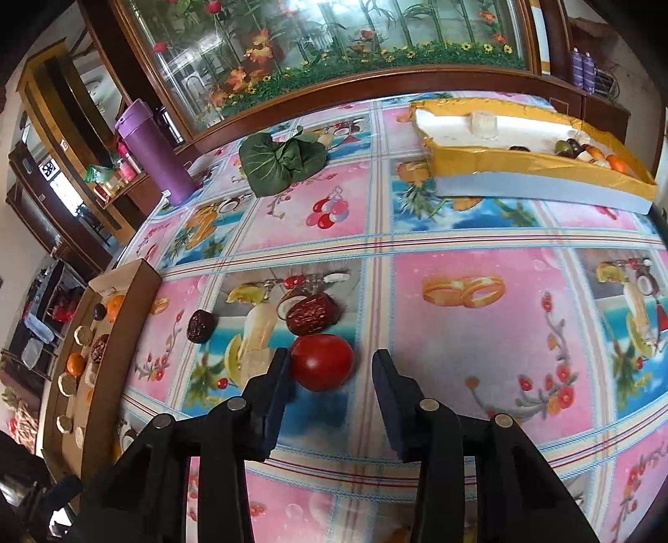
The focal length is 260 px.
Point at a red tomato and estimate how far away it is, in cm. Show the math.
Position in the image: (321, 357)
Endpoints: (321, 333), (321, 391)
Size in pixels = 391 − 333 = 58 px
Physical size ≈ 2.9 cm
Depth = focal length × physical size ÷ size in pixels = 260 × 2.9 ÷ 58 = 13.0 cm
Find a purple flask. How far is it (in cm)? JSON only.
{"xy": [137, 129], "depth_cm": 27.1}
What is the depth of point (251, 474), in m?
0.114
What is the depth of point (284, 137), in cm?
38.0
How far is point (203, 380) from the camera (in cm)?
16.1
